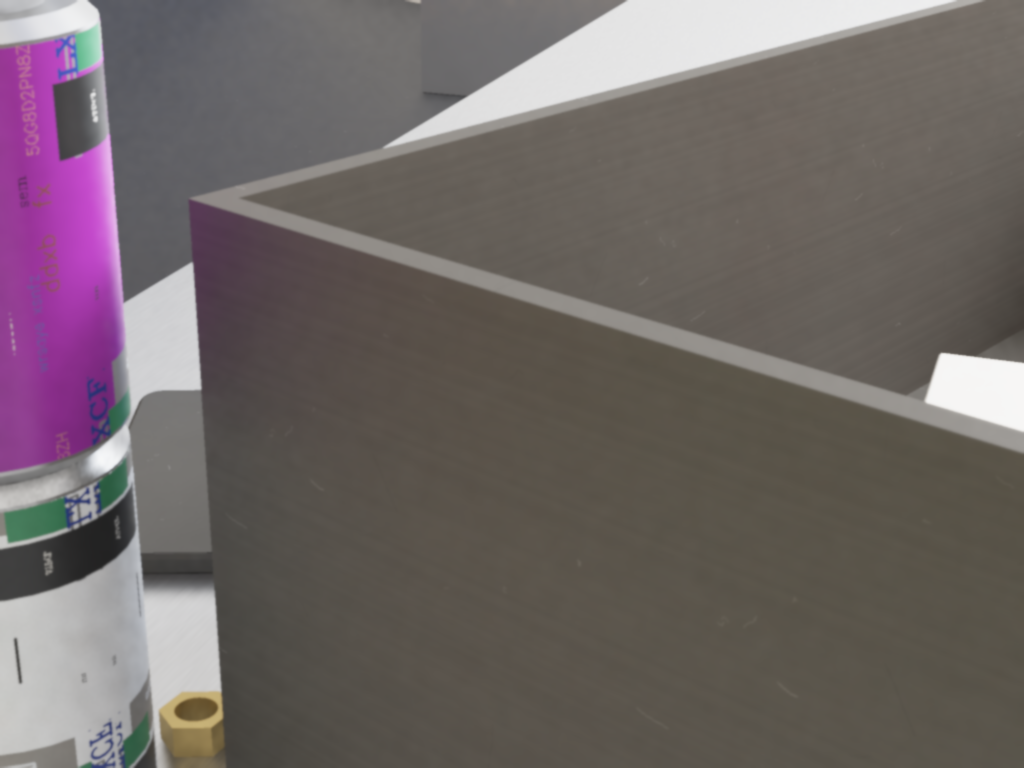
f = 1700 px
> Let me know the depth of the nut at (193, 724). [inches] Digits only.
19.4
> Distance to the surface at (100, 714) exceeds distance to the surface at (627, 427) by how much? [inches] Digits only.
3.8
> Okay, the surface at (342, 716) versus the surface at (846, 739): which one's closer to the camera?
surface at (846, 739)
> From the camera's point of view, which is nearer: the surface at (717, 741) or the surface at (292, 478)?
surface at (717, 741)
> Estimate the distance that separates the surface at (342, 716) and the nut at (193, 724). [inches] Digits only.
2.7
